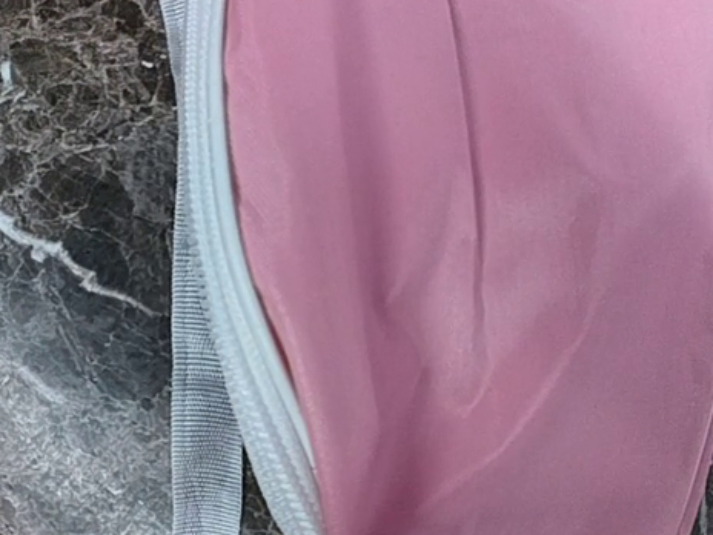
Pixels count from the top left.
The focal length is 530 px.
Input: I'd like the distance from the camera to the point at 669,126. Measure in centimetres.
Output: 16.2 centimetres
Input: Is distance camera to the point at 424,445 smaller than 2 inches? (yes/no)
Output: no
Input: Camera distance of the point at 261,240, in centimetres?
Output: 12.0 centimetres
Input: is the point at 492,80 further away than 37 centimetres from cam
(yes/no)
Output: no
